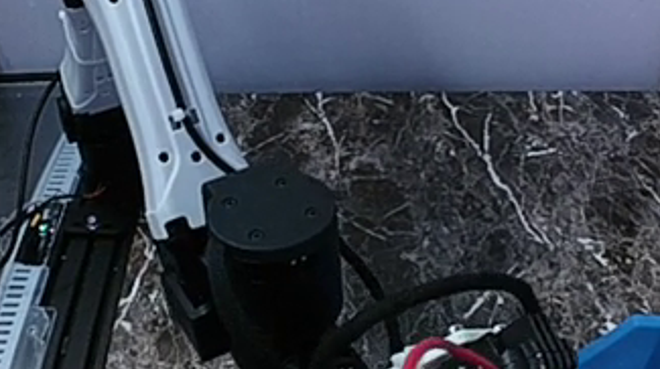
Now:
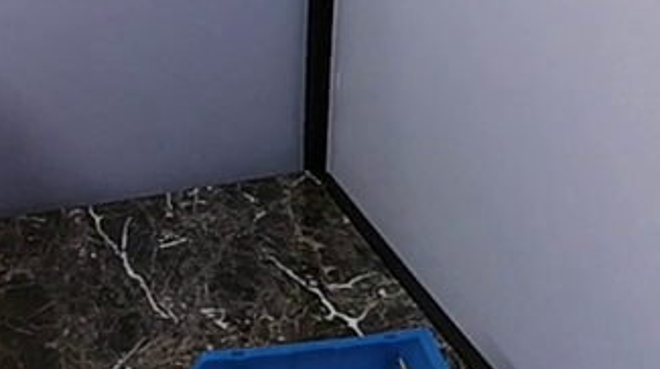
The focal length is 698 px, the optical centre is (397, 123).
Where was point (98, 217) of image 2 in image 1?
[454, 108]
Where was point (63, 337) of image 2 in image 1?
[423, 249]
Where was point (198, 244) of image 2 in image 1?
[569, 158]
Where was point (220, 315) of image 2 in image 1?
[599, 248]
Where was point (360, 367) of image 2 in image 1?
out of view
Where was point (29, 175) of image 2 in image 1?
[376, 49]
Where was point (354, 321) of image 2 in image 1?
out of view
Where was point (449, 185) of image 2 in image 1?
out of view
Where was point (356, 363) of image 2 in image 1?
out of view
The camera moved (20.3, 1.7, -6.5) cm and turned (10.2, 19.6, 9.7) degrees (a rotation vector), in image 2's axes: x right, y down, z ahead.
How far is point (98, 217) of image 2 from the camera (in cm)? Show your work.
Same point in image 1: (454, 108)
Lens distortion: too large to triangulate
Estimated depth: about 91.1 cm
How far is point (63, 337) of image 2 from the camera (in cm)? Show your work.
Same point in image 1: (423, 249)
Lens distortion: too large to triangulate
Estimated depth: about 69.0 cm
